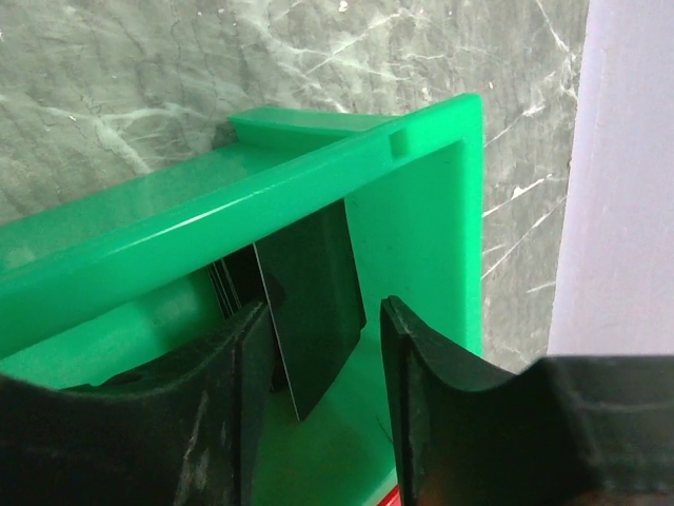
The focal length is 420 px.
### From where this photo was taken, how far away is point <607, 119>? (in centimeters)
35 cm.

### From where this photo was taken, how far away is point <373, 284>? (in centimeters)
18 cm.

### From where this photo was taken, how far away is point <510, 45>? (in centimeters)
25 cm.

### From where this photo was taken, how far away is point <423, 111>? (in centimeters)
10 cm.

